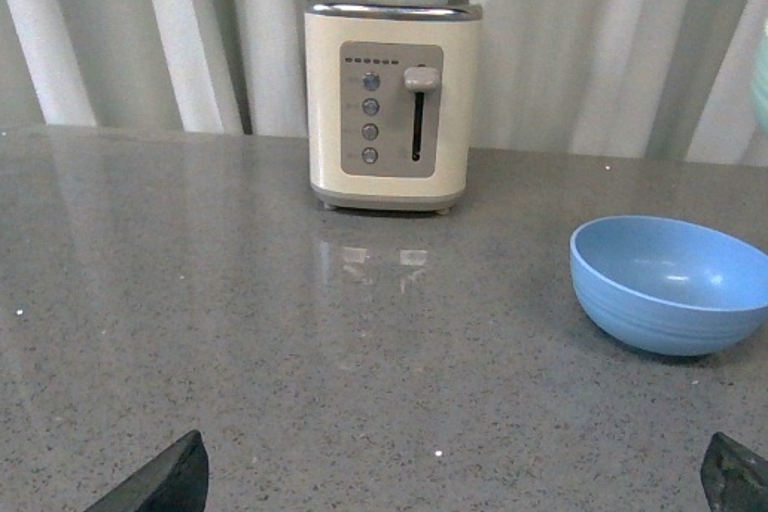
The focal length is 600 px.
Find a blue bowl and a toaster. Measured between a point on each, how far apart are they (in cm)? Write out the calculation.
Blue bowl: pixel (673, 286), depth: about 45.1 cm
Toaster: pixel (392, 51), depth: about 49.5 cm
Difference in the image plane: about 29.3 cm
Depth difference = 49.5 - 45.1 = 4.4 cm
Total distance = sqrt(difference in the image plane^2 + depth difference^2) = sqrt(29.3^2 + 4.4^2) = 29.6 cm
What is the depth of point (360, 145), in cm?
54.1
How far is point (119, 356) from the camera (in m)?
0.373
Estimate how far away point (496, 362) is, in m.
0.383
